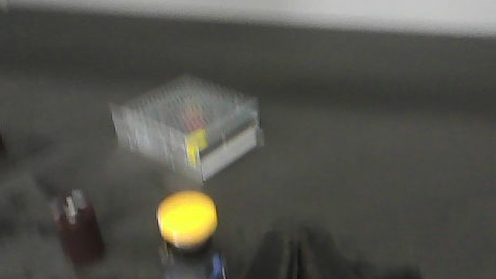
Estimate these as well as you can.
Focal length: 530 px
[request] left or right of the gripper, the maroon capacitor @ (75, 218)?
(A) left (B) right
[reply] A
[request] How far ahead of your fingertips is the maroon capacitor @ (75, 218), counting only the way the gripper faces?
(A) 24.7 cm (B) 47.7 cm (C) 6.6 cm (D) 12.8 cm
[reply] A
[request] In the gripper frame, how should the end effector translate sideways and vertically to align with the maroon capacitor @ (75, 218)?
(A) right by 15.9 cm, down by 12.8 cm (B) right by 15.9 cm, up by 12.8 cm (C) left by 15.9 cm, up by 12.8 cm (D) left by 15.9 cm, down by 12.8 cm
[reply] D
